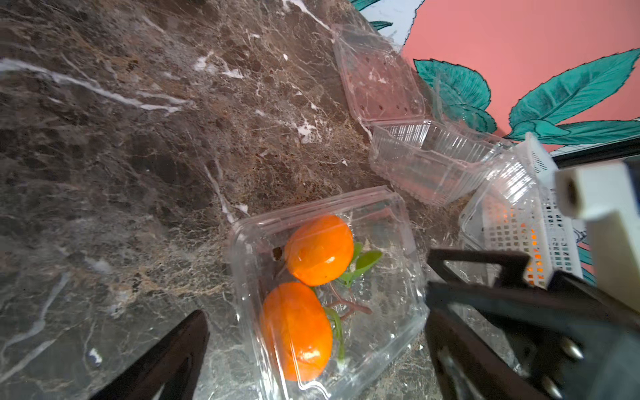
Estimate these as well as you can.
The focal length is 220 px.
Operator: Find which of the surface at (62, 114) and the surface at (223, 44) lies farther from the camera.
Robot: the surface at (223, 44)
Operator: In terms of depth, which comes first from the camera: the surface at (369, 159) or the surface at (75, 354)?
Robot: the surface at (75, 354)
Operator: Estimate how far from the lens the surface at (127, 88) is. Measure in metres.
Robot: 0.169 m
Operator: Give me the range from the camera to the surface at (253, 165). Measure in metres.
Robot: 0.215 m
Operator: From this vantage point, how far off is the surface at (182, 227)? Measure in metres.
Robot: 0.174 m
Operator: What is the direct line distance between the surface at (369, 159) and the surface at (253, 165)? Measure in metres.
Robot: 0.169 m
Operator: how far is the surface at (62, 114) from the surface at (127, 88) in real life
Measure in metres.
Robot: 0.042 m
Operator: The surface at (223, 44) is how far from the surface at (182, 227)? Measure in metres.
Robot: 0.167 m
